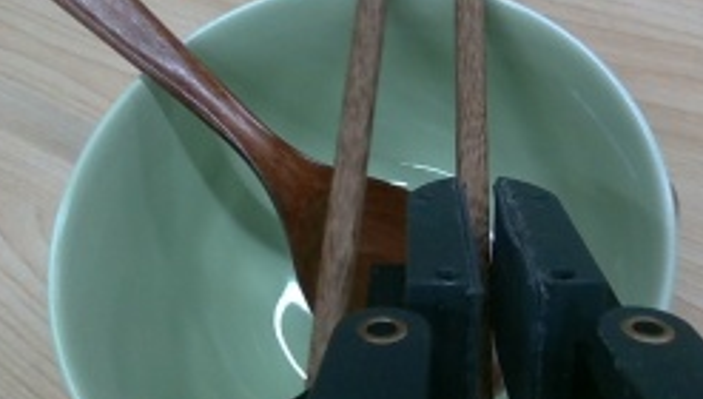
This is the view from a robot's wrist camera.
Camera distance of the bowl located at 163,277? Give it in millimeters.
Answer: 152 millimeters.
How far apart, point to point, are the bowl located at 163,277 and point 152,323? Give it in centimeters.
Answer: 1.4 centimeters.
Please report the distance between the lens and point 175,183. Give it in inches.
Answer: 6.2 inches.
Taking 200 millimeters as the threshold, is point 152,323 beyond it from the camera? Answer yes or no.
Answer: No.
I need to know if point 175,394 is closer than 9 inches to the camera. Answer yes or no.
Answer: Yes.
